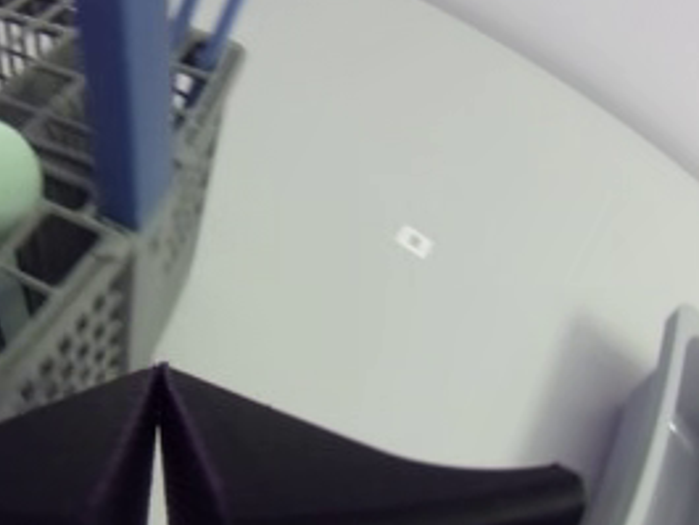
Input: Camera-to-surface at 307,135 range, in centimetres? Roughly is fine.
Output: 34 cm
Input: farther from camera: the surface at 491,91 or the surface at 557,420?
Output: the surface at 491,91
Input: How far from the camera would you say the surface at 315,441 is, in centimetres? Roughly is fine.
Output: 7 cm
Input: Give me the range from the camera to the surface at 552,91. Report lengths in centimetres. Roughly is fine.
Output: 47 cm
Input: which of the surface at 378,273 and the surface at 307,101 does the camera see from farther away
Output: the surface at 307,101
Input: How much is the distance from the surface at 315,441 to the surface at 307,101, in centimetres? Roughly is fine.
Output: 32 cm
